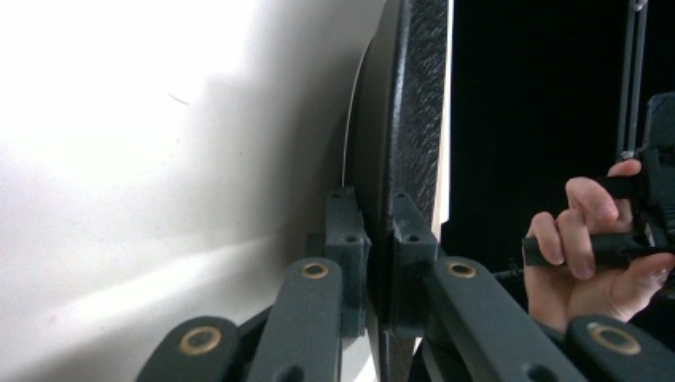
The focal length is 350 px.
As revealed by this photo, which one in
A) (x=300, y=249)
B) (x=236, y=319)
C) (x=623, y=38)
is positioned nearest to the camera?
(x=236, y=319)

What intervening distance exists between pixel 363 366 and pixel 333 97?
0.160m

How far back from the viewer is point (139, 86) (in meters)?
0.067

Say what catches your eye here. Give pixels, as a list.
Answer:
- plate (414, 88)

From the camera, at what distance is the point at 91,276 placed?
0.062 metres

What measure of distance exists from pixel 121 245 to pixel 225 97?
0.043 meters

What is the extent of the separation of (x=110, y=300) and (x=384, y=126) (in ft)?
0.233

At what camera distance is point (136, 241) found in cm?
6.9

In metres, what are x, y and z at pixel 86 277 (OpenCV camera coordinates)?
(-0.045, 0.015, 0.061)

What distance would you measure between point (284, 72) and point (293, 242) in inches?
2.27

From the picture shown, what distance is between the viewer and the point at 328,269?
73 mm

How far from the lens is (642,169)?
248mm

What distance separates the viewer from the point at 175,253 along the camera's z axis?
0.078 m

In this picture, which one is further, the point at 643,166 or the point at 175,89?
the point at 643,166

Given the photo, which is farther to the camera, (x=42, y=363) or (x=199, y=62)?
(x=199, y=62)

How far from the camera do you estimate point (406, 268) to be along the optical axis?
0.258 ft

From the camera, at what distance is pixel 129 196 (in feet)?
0.220

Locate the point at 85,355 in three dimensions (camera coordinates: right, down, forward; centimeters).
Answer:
(-4.5, 3.0, 6.2)
